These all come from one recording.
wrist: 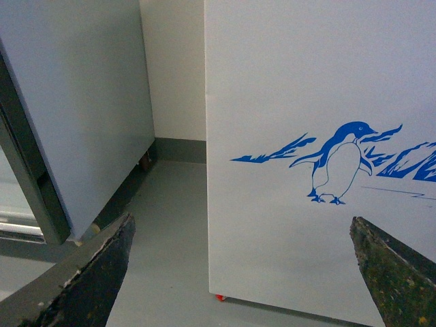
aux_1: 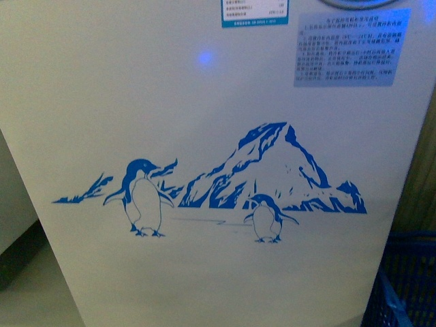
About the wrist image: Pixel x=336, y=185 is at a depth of 38.0 centimetres.
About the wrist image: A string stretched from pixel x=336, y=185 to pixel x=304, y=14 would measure 22.2 centimetres.
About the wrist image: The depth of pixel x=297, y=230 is 43.4 centimetres.
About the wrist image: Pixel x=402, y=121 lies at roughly 32.0 centimetres from the camera.
